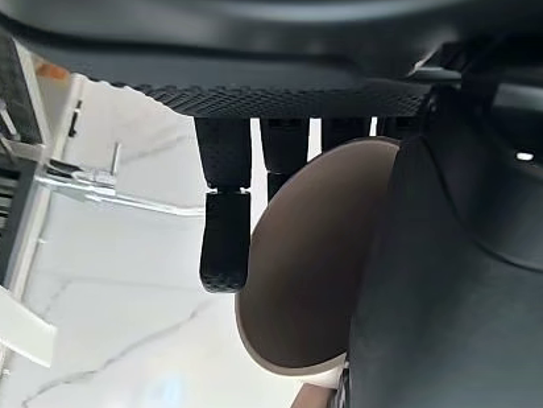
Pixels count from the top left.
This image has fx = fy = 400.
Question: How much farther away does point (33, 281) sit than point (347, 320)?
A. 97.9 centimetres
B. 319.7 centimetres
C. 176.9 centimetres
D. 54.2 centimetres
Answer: D. 54.2 centimetres

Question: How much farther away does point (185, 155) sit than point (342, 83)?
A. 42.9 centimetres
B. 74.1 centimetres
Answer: B. 74.1 centimetres

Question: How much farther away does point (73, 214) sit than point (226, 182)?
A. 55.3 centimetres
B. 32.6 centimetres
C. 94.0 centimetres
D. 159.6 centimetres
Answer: A. 55.3 centimetres

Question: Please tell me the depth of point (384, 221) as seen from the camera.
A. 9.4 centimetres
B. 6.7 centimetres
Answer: B. 6.7 centimetres

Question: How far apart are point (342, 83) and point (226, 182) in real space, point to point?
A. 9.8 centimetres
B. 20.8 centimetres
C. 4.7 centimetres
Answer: A. 9.8 centimetres

